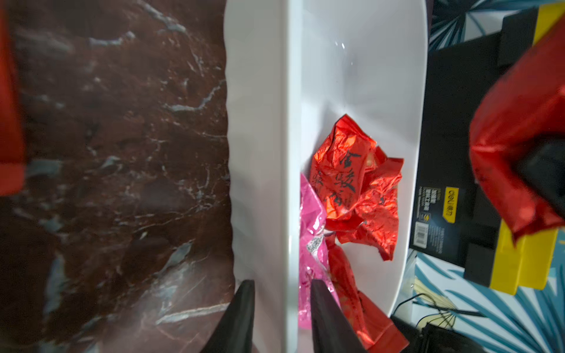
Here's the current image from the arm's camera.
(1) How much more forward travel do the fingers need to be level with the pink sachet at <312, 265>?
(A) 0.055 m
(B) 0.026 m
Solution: B
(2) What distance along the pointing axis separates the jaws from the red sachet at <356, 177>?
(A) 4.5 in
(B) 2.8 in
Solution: B
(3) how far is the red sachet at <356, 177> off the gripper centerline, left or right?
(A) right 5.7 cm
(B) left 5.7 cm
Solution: A
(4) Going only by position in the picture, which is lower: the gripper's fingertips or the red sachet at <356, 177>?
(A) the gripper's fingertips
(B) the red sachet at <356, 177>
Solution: A
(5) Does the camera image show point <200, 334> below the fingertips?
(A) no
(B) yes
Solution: B
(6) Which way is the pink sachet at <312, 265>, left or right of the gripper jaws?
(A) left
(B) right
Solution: B
